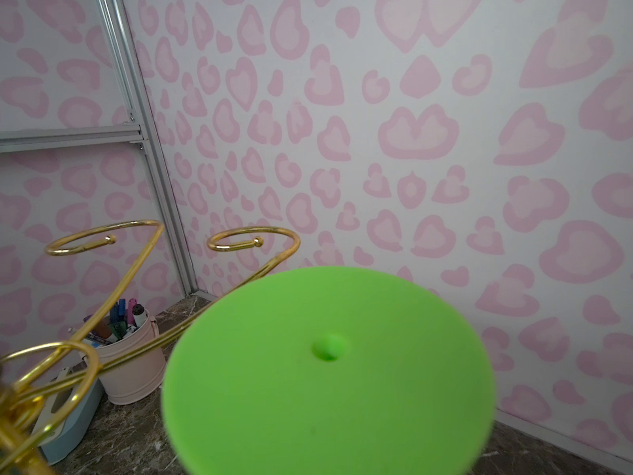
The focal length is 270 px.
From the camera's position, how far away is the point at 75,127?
1.775ft

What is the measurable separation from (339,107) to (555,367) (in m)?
0.448

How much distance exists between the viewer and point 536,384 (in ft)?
1.190

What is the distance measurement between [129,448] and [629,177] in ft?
2.250

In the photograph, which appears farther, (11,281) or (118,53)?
(118,53)

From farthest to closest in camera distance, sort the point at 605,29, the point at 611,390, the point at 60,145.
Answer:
the point at 60,145 → the point at 611,390 → the point at 605,29

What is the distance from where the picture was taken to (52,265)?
545 millimetres

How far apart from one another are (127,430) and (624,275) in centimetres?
68.0

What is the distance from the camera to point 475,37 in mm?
284

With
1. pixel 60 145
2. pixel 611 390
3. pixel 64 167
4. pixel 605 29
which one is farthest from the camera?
pixel 64 167

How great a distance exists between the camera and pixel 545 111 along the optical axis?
27.1 centimetres

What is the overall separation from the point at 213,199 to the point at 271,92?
0.889 feet

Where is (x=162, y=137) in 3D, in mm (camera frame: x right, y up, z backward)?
(-353, 216, -629)

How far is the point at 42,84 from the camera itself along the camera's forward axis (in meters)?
0.498

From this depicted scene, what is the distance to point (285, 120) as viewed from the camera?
1.462ft

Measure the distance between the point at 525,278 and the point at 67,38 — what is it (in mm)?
849

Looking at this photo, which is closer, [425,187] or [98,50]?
[425,187]

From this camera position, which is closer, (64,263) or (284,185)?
(284,185)

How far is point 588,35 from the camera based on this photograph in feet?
0.787

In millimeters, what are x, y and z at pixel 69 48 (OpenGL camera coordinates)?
(-461, 332, -519)

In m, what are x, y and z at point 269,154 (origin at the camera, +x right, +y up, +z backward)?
(-0.084, 0.141, -0.486)

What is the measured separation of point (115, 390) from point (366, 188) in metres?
0.503

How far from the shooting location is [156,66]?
0.563m
